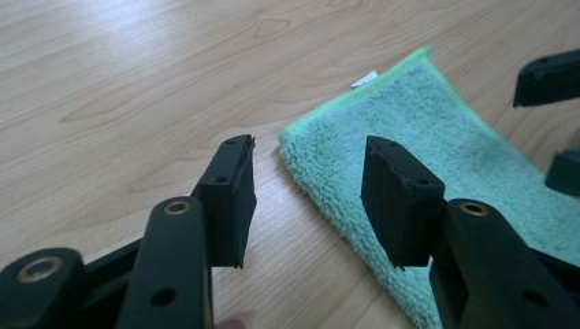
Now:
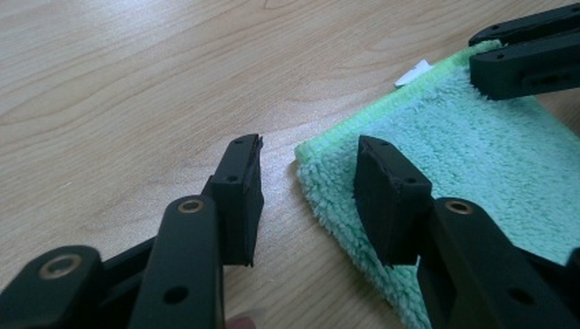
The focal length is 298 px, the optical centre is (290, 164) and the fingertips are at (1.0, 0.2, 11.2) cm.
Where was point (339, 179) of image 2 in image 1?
[308, 151]
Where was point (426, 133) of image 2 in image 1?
[373, 123]
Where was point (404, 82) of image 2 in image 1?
[358, 84]
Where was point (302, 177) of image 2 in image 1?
[283, 153]
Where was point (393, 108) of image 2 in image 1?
[347, 104]
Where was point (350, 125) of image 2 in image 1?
[315, 114]
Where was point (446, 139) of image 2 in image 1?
[387, 128]
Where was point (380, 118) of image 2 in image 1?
[337, 109]
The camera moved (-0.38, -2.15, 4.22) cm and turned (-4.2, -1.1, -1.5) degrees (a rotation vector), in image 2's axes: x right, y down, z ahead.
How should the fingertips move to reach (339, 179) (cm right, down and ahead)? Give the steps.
Same point in image 1: (308, 151)
Lens distortion: small
Without the rotation = (308, 151) rotated by (4.2, 1.1, 1.5) degrees = (314, 130)
Parallax in y = 130 - 179 = -49 px
Pixels from centre = 130 - 164 = -34 px
Depth = (focal length * move down - pixels from centre * move ahead) / parallax = (298 * (-2.15) - (-34) * 4.22) / (-49) = (-640.7 - (-143.48)) / (-49) = -497.22 / (-49) = 10.1 cm
Right of the camera = (x - centre x) * depth / focal length = (339 - 290) * 10.1 / 298 = 1.7 cm
Down from the camera = (y - centre y) * depth / focal length = (179 - 164) * 10.1 / 298 = 0.5 cm
From the fingertips = (right, down, depth) - fingertips = (1.7, 0.5, 10.1) - (1.0, 0.2, 11.2) = (0.7, 0.3, -1.1) cm
If I closed now, would that point be between the fingertips? yes
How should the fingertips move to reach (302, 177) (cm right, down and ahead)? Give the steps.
Same point in image 1: (283, 153)
Lens distortion: small
Without the rotation = (283, 153) rotated by (4.2, 1.1, 1.5) degrees = (289, 131)
Parallax in y = 131 - 177 = -46 px
Pixels from centre = 131 - 164 = -33 px
Depth = (focal length * move down - pixels from centre * move ahead) / parallax = (298 * (-2.15) - (-33) * 4.22) / (-46) = (-640.7 - (-139.26)) / (-46) = -501.44 / (-46) = 10.9 cm
Right of the camera = (x - centre x) * depth / focal length = (302 - 290) * 10.9 / 298 = 0.4 cm
Down from the camera = (y - centre y) * depth / focal length = (177 - 164) * 10.9 / 298 = 0.5 cm
From the fingertips = (right, down, depth) - fingertips = (0.4, 0.5, 10.9) - (1.0, 0.2, 11.2) = (-0.6, 0.3, -0.3) cm
If I closed now, would that point be between the fingertips? yes
